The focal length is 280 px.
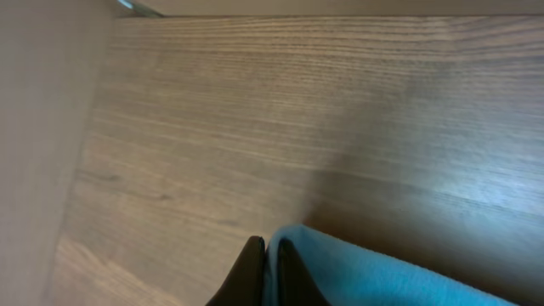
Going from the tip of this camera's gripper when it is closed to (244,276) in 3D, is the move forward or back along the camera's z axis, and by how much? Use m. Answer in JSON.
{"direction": "back", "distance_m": 0.029}

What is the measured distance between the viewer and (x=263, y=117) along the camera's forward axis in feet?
1.072

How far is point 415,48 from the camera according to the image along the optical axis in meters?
0.267

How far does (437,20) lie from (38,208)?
1.949 feet

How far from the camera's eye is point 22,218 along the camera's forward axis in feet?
1.368

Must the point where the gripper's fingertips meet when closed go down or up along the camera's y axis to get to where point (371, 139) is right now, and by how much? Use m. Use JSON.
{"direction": "up", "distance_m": 0.047}

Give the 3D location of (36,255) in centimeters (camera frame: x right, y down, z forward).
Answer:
(-38.5, 16.6, 44.5)

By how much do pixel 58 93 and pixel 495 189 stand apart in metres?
0.563

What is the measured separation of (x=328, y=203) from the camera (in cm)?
28.3

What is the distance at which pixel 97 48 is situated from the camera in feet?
1.490

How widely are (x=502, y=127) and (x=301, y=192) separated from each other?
18.8 cm

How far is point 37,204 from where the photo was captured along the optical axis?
431mm

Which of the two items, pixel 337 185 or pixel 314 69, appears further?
pixel 314 69

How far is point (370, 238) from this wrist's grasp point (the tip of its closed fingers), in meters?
0.198

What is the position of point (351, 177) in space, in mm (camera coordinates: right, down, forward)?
(79, 24, 277)

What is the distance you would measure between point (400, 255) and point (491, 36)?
21.2 cm

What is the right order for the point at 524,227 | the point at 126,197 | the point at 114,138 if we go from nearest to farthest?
the point at 524,227 → the point at 126,197 → the point at 114,138

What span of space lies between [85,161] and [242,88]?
30.8 cm

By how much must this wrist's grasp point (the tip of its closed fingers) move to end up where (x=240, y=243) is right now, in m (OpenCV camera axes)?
(-0.037, 0.070, 0.224)

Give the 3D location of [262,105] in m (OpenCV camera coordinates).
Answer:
(-0.013, -0.057, 0.329)

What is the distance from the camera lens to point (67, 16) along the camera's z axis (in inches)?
16.03

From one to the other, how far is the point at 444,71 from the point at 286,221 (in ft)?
0.699

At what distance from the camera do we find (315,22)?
12.35 inches

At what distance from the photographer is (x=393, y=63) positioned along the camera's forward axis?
27.4cm

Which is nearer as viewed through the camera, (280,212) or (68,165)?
(280,212)

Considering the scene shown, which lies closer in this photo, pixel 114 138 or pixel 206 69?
pixel 206 69

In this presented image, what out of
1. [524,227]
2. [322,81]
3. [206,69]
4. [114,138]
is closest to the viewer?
[524,227]
